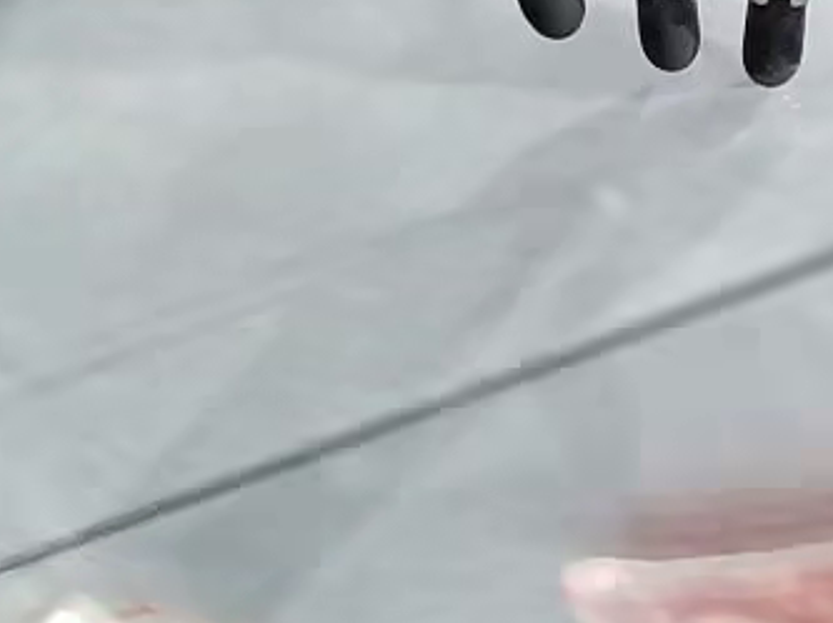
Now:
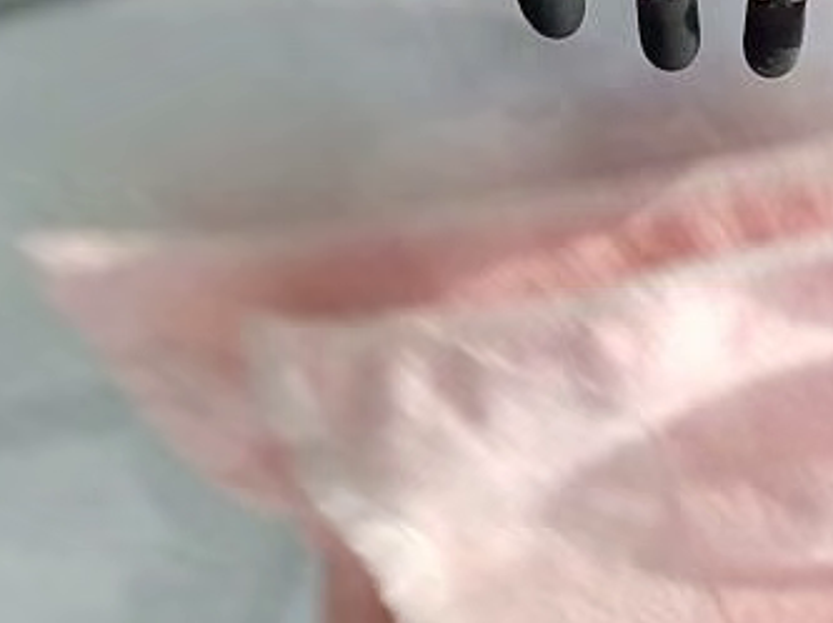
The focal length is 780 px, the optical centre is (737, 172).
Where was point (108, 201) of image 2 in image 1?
[565, 515]
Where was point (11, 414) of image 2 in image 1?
out of view
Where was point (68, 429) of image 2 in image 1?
out of view
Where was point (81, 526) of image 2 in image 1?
out of view
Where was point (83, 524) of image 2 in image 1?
out of view
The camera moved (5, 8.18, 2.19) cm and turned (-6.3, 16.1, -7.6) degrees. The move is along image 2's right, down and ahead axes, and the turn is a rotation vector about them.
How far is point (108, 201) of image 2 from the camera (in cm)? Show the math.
Match in image 1: (565, 515)
Lens distortion: small
With the camera's turn undone = (565, 515) rotated by (6.3, -16.1, 7.6) degrees = (283, 408)
Disparity in y = 408 - 201 = 207 px
Pixels from centre = 408 - 172 = 236 px
Depth = (focal length · move down - pixels from centre · move ahead) / disparity = (780 · 8.18 - 236 · 2.19) / 207 = (6380.4 - 516.84) / 207 = 5863.56 / 207 = 28.3 cm
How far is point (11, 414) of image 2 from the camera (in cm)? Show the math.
Match in image 1: out of view, so can't triangulate
Depth ≈ 34.3 cm
